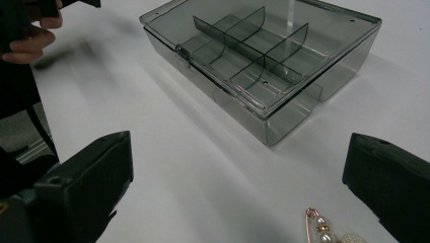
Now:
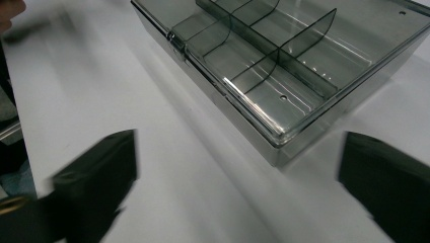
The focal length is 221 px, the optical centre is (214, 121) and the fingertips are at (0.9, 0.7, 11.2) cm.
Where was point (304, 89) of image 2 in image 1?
[286, 85]
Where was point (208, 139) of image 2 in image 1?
[210, 130]
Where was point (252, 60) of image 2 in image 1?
[244, 67]
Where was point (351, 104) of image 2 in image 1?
[324, 93]
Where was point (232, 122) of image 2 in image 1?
[230, 113]
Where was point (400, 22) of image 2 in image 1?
[350, 27]
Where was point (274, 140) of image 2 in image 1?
[259, 112]
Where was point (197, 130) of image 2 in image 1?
[201, 124]
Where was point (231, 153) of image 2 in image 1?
[230, 139]
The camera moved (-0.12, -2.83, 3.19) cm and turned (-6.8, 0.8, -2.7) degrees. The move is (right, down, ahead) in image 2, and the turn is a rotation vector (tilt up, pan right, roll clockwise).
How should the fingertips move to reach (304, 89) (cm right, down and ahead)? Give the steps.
In image 1: (286, 85)
Lens distortion: small
Without the rotation = (286, 85) rotated by (6.8, -0.8, 2.7) degrees = (287, 61)
Shift in y = 61 - 89 = -28 px
Pixels from centre = 61 - 121 = -60 px
Depth = (focal length * move down - pixels from centre * move ahead) / shift = (221 * (-2.83) - (-60) * 3.19) / (-28) = (-625.43 - (-191.4)) / (-28) = -434.03 / (-28) = 15.5 cm
Right of the camera = (x - centre x) * depth / focal length = (304 - 214) * 15.5 / 221 = 6.3 cm
Down from the camera = (y - centre y) * depth / focal length = (89 - 121) * 15.5 / 221 = -2.2 cm
Offset = (right, down, depth) - fingertips = (6.3, -2.2, 15.5) - (0.9, 0.7, 11.2) = (5.4, -2.9, 4.3) cm
Would closing now pinch that exact spot? no
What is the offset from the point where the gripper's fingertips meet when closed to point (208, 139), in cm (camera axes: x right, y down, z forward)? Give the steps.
In image 1: (210, 130)
Lens distortion: small
Without the rotation = (210, 130) rotated by (6.8, -0.8, 2.7) degrees = (207, 103)
Shift in y = 103 - 139 = -36 px
Pixels from centre = 103 - 121 = -18 px
Depth = (focal length * move down - pixels from centre * move ahead) / shift = (221 * (-2.83) - (-18) * 3.19) / (-36) = (-625.43 - (-57.42)) / (-36) = -568.01 / (-36) = 15.8 cm
Right of the camera = (x - centre x) * depth / focal length = (208 - 214) * 15.8 / 221 = -0.4 cm
Down from the camera = (y - centre y) * depth / focal length = (139 - 121) * 15.8 / 221 = 1.3 cm
Offset = (right, down, depth) - fingertips = (-0.4, 1.3, 15.8) - (0.9, 0.7, 11.2) = (-1.3, 0.6, 4.6) cm
Would closing now pinch that exact spot? no
